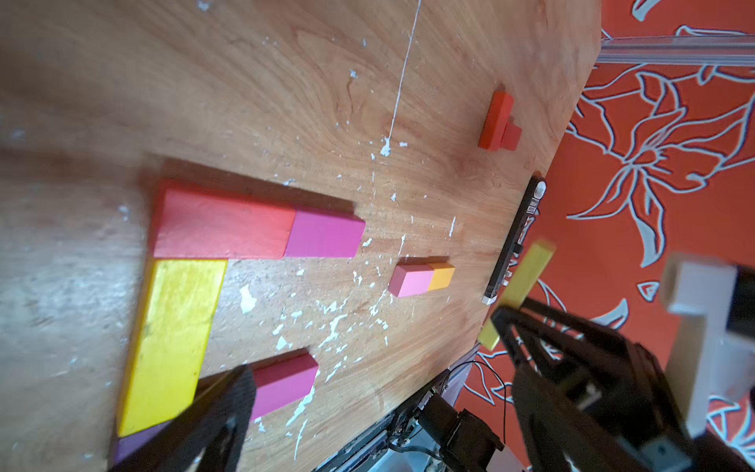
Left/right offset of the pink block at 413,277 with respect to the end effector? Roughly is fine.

3 cm to the right

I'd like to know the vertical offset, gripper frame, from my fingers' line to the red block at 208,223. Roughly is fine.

4 cm up

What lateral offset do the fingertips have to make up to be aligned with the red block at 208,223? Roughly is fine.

8 cm to the left

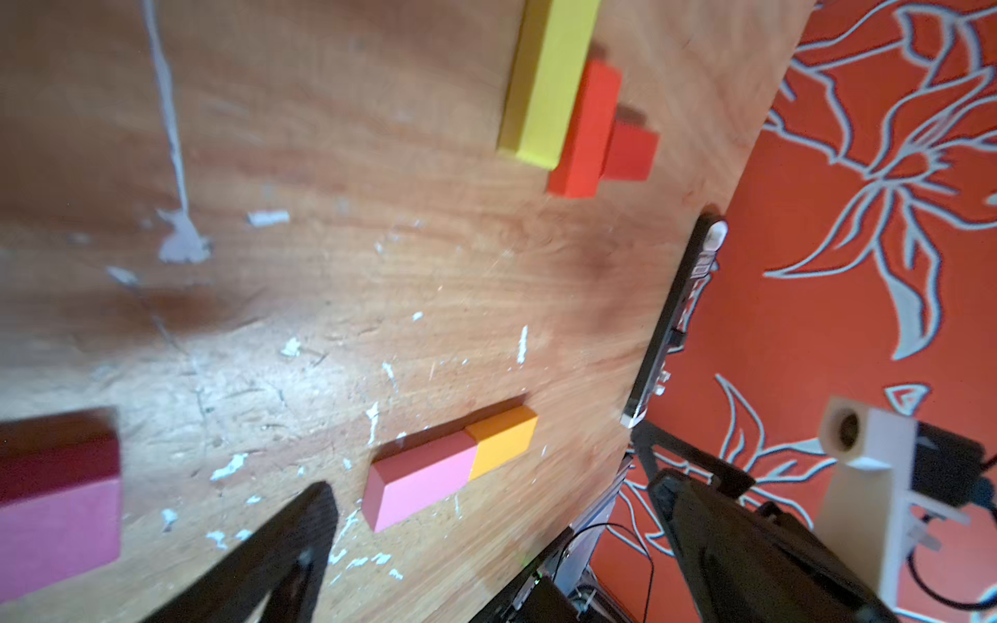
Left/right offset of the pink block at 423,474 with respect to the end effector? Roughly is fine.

4 cm to the left

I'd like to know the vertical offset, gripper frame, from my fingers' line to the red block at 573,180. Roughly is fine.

6 cm up

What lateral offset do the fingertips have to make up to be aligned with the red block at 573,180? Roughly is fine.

4 cm to the right

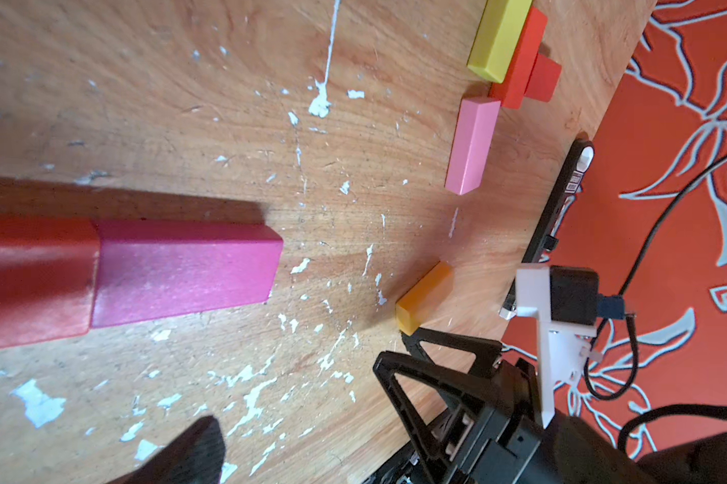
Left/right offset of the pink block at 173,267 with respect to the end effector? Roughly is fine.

7 cm to the left

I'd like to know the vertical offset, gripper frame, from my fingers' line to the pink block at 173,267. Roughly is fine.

3 cm up

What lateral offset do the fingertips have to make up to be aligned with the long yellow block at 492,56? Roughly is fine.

6 cm to the right

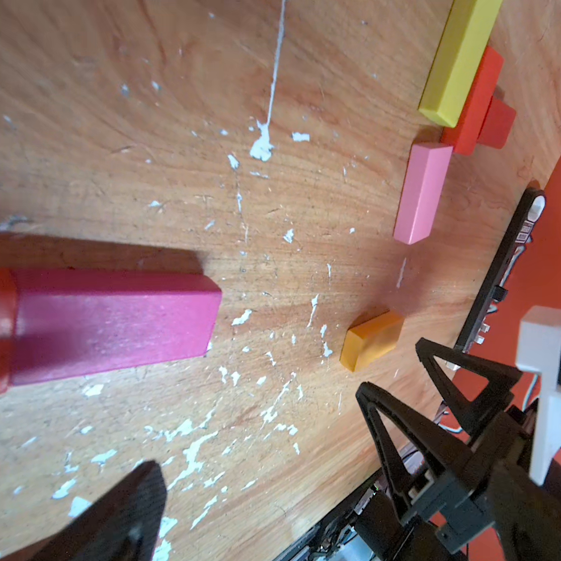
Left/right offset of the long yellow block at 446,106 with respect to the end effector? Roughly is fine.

7 cm to the right

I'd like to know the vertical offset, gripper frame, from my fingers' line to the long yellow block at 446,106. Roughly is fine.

9 cm up

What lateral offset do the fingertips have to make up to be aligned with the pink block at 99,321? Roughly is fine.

7 cm to the left

